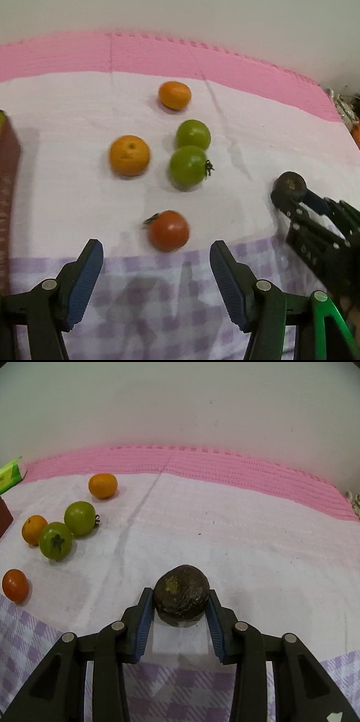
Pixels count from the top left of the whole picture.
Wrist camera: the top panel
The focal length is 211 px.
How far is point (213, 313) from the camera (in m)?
0.150
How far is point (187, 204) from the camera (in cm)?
19.1
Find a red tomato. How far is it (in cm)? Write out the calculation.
Pixel: (169, 231)
Endpoints: (148, 237), (189, 225)
Apparent size = sqrt((189 - 148)^2 + (237 - 225)^2) = 43 px
Real size ≈ 3.3 cm
Distance from the camera = focal length * real size / apparent size = 211 * 3.3 / 43 = 16.2 cm
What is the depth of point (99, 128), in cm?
21.1
